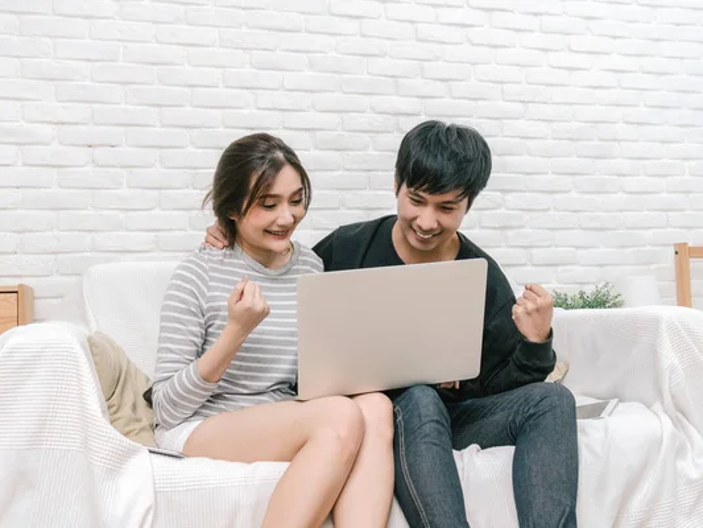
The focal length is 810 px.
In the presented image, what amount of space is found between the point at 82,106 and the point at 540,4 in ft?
5.05

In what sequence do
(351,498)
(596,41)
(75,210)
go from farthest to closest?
(596,41) → (75,210) → (351,498)

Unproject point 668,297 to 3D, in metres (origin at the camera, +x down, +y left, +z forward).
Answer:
(0.12, -1.13, 2.87)

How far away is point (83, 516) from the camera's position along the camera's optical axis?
1.26 meters

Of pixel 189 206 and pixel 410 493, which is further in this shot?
pixel 189 206

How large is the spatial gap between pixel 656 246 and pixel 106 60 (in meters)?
1.94

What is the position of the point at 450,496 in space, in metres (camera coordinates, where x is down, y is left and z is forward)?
(0.37, -0.16, 1.29)

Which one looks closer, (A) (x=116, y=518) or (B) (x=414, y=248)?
(A) (x=116, y=518)

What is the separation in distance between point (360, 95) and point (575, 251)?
92 cm

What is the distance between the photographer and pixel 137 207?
2392 mm

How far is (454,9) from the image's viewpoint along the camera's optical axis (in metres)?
2.66

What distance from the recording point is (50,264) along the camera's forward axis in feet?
7.67

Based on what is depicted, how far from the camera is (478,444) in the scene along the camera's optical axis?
1530 millimetres

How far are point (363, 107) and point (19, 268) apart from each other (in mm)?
1144

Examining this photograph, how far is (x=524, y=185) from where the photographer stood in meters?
2.73

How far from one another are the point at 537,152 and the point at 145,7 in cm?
135

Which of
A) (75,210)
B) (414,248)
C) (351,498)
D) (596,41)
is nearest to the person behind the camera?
(351,498)

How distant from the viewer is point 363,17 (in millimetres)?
2576

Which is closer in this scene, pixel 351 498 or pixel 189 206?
pixel 351 498

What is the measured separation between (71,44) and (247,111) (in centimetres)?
53

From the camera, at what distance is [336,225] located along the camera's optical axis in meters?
2.55

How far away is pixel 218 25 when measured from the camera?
2445mm

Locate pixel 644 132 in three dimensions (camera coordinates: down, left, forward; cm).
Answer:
(-47, -104, 284)
